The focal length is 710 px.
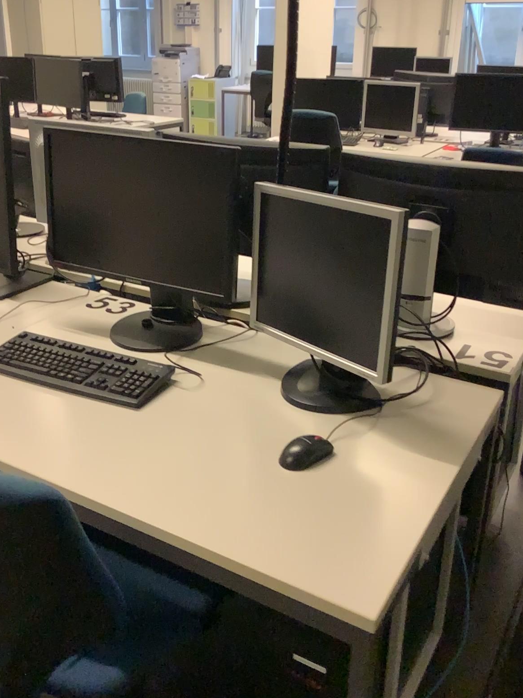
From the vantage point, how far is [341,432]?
148cm

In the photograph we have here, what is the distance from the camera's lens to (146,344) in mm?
1835

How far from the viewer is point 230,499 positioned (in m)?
1.26

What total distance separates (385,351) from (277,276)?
12.9 inches

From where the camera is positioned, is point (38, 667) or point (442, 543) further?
point (442, 543)

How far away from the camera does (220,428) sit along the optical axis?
1463mm

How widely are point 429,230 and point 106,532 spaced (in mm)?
840

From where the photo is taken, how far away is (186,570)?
1382mm

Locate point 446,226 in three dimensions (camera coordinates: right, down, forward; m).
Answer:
(0.48, -0.32, 1.86)

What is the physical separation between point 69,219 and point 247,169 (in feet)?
1.61

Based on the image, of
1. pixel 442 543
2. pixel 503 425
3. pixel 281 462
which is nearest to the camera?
pixel 281 462

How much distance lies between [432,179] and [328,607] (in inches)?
47.0

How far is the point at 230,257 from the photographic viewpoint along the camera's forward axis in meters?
1.68

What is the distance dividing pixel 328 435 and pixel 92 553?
0.57 meters

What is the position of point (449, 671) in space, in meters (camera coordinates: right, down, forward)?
(0.47, 0.80, 1.84)

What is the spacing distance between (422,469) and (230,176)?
77 centimetres

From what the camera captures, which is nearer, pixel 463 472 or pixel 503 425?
pixel 463 472

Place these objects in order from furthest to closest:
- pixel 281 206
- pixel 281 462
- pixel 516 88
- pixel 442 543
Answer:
pixel 516 88 > pixel 442 543 > pixel 281 206 > pixel 281 462

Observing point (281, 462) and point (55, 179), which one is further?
point (55, 179)

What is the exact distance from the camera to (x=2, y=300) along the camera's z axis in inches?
83.1

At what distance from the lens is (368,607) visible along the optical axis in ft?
3.45

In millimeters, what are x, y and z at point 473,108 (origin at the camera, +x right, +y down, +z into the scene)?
(1368, -1551, 4586)

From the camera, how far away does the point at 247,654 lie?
188 centimetres
